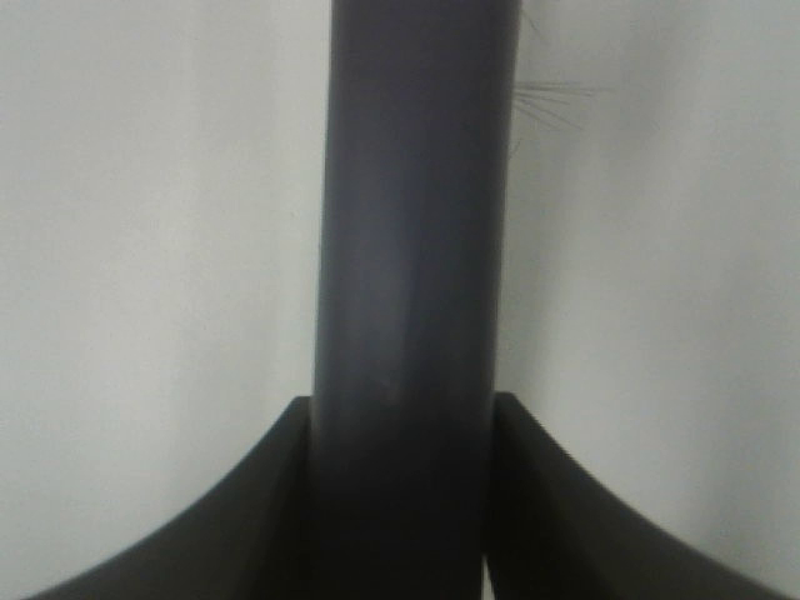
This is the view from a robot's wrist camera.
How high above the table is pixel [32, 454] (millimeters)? 0mm.
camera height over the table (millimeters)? 251mm.
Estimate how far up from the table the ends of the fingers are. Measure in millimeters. 140mm.
